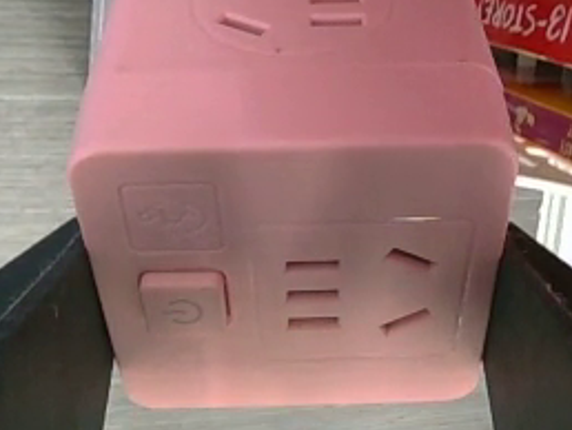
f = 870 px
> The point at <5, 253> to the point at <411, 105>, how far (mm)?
208 millimeters
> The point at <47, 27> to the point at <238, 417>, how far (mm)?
159 millimeters
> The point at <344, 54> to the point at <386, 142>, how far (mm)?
18 millimeters
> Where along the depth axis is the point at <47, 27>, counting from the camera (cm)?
26.7 centimeters
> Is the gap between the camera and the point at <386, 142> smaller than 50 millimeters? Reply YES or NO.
NO
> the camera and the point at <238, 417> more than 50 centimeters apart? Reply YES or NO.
NO
